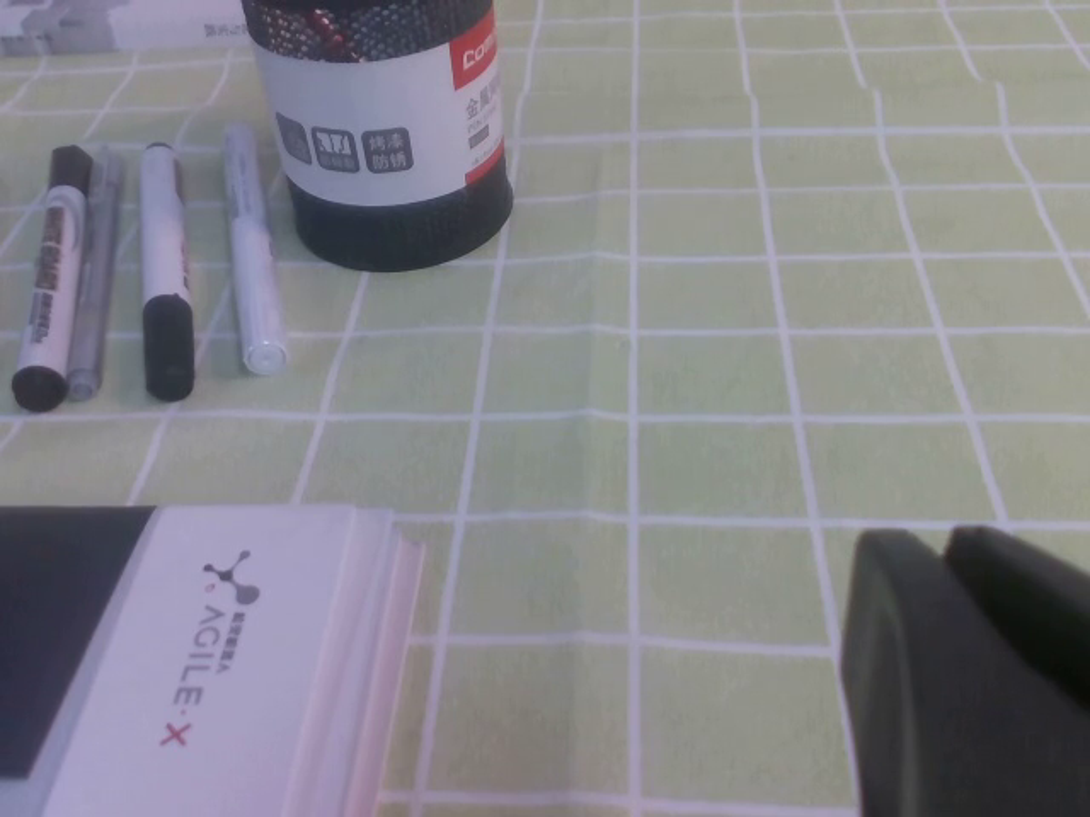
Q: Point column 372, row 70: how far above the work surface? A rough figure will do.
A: It's 7 centimetres up.
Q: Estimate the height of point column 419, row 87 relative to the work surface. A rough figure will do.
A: It's 7 centimetres up.
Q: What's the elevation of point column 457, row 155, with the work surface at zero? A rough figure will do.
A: It's 4 centimetres up.
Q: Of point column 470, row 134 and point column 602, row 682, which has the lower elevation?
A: It's point column 602, row 682.
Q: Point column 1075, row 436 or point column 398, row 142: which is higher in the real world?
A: It's point column 398, row 142.
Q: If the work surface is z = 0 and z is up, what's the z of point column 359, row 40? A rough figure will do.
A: It's 8 centimetres up.
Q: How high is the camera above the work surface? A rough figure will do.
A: It's 21 centimetres up.
